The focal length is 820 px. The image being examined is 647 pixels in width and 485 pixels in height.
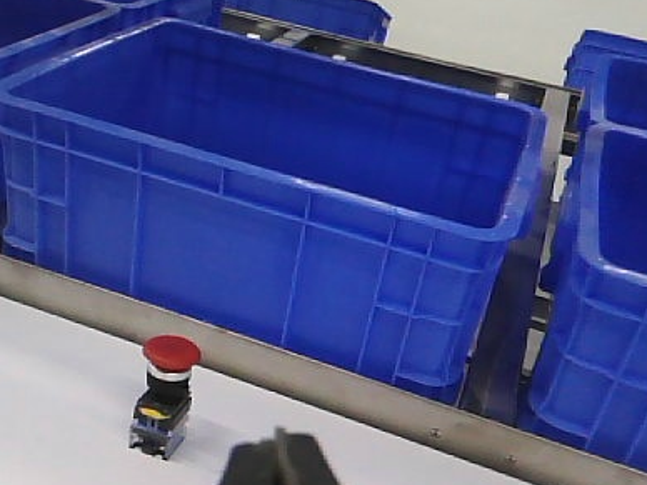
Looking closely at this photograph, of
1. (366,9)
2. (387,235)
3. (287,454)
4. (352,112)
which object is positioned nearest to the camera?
(287,454)

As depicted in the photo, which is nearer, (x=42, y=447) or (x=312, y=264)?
(x=42, y=447)

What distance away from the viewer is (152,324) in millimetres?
678

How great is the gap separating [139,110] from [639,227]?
1.746 feet

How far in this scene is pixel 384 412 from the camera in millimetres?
646

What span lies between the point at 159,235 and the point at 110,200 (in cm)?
4.8

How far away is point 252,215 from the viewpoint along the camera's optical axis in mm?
619

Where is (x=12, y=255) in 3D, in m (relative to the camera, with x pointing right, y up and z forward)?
(-0.276, -0.012, 0.712)

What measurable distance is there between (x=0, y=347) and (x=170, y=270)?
0.15m

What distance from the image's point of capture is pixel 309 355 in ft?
2.17

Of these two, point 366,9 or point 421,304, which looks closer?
point 421,304

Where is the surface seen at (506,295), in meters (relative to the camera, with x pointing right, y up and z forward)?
(0.174, -0.052, 0.803)

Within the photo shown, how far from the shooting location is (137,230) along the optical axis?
0.66 metres

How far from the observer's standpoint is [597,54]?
1763 millimetres

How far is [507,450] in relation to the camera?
628mm

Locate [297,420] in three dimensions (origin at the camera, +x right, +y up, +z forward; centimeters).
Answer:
(-2.0, -13.7, 62.7)

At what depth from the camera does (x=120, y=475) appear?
1.713 ft

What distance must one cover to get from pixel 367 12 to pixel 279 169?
1.40 meters

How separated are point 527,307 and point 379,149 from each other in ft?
0.76

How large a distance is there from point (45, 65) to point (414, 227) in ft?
1.20

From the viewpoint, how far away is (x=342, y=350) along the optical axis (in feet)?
2.13

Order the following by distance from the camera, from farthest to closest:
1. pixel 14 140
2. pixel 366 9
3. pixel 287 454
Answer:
pixel 366 9, pixel 14 140, pixel 287 454
